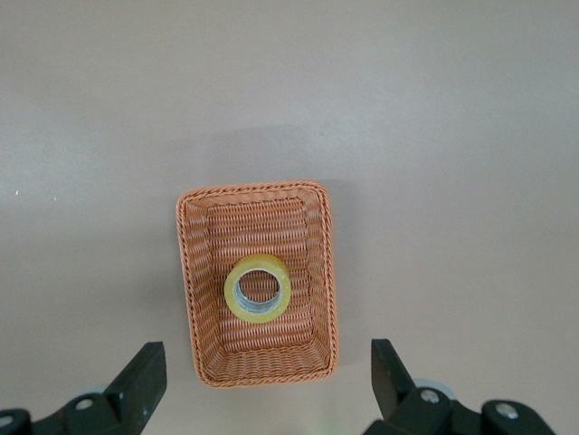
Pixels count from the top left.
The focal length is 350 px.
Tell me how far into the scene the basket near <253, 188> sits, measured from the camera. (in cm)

roughly 56.7 centimeters

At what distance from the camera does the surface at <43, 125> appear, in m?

roughly 0.592 meters

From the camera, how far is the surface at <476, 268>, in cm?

roughly 63.6 centimeters

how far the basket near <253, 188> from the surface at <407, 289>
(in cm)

roughly 33.5 centimeters

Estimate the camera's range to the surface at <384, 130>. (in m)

roughly 0.601 meters

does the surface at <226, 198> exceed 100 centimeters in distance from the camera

no

